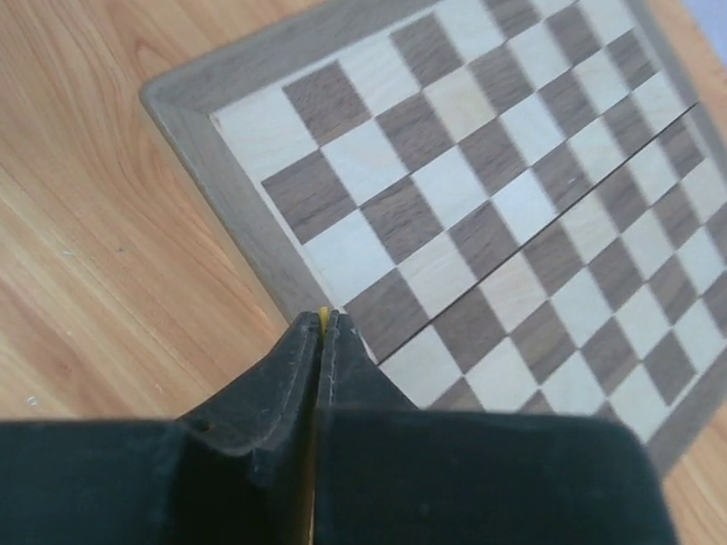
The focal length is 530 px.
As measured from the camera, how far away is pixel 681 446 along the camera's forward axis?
0.945 ft

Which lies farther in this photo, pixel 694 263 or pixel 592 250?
pixel 694 263

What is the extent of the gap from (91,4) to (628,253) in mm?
283

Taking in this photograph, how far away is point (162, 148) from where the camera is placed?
203mm

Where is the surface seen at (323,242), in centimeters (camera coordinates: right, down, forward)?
(-1.6, -1.2, 21.7)

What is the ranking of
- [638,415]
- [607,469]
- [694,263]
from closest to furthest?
[607,469]
[638,415]
[694,263]

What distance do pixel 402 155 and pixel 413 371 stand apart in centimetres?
9.4

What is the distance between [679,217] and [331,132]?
0.211 metres

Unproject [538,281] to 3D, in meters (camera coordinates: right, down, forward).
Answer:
(0.084, 0.004, 0.260)

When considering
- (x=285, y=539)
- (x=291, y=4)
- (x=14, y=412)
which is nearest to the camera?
(x=285, y=539)

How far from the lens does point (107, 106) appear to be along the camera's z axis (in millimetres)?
212

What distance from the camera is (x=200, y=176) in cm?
20.0

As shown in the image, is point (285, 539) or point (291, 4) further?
point (291, 4)

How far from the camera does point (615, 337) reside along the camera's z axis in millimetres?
277

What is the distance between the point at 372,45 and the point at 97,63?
0.118 meters

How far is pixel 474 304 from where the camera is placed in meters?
0.243

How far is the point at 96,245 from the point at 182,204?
37mm

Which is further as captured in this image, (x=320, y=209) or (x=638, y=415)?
(x=638, y=415)

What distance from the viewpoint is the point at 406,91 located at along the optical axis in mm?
243

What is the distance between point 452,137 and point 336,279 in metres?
0.091

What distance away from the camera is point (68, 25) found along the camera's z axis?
0.210 m

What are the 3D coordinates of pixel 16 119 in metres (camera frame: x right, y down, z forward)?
(-0.134, -0.059, 0.198)

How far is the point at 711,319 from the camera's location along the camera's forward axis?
1.014 ft
